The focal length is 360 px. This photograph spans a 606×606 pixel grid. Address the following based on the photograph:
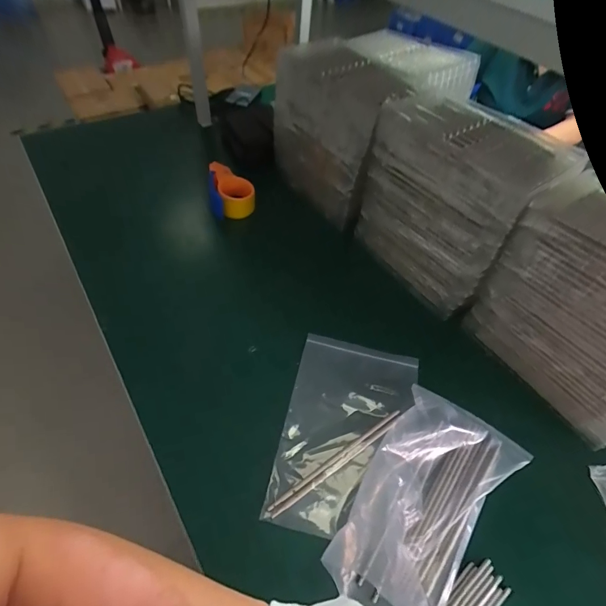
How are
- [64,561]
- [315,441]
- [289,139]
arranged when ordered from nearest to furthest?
[64,561]
[315,441]
[289,139]

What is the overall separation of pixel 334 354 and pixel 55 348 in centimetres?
152.9

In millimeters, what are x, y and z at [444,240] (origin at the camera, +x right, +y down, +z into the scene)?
(230, -102, 592)

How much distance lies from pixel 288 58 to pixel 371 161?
1.026 feet

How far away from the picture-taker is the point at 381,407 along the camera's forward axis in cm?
57.3

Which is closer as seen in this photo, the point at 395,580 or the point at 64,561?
the point at 64,561

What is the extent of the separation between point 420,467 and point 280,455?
0.197 meters

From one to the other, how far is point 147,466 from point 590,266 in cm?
154.8

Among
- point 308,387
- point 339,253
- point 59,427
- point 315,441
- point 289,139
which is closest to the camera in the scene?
point 315,441

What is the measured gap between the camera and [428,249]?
2.036 feet

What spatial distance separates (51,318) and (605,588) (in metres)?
1.983

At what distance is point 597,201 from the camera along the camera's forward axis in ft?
1.634

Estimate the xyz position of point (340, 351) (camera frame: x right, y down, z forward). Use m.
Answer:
(0.066, 0.085, 0.638)

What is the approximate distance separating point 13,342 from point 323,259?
155.2cm

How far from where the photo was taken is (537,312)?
0.540 metres

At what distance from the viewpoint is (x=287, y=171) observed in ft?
2.662

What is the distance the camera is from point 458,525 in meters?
0.467

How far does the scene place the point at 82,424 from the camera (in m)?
1.480

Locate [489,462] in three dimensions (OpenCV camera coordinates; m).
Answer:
(0.270, 0.231, 0.525)

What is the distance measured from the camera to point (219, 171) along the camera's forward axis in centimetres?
76.5

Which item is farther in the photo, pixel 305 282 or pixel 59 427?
pixel 59 427

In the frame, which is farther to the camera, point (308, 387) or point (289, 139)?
point (289, 139)

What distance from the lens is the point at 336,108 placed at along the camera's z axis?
65.2cm
